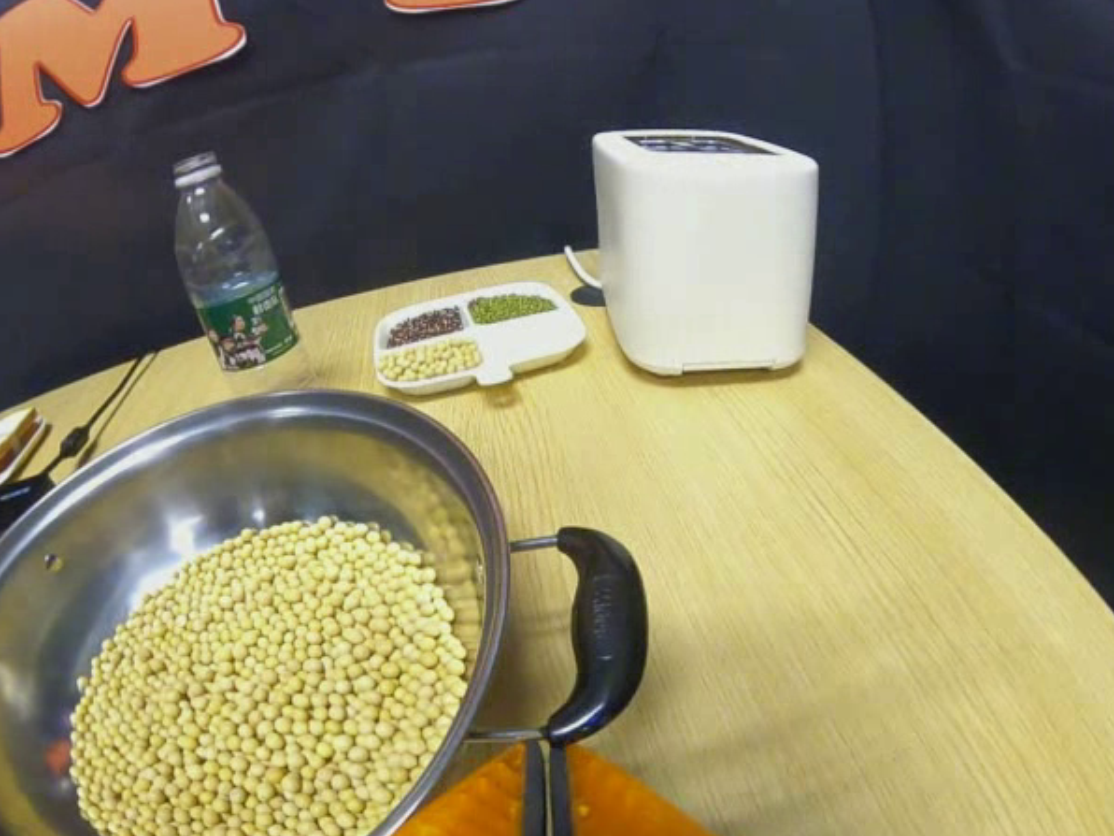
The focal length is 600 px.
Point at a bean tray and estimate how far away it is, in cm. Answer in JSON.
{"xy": [481, 335], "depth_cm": 42.9}
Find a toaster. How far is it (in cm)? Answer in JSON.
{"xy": [705, 251], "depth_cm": 30.6}
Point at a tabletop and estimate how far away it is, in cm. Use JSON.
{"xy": [892, 591], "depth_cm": 21.8}
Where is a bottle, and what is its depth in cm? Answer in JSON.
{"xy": [230, 264], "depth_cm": 30.6}
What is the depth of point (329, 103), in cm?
49.4
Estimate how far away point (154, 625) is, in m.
0.240
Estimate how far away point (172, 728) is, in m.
0.196
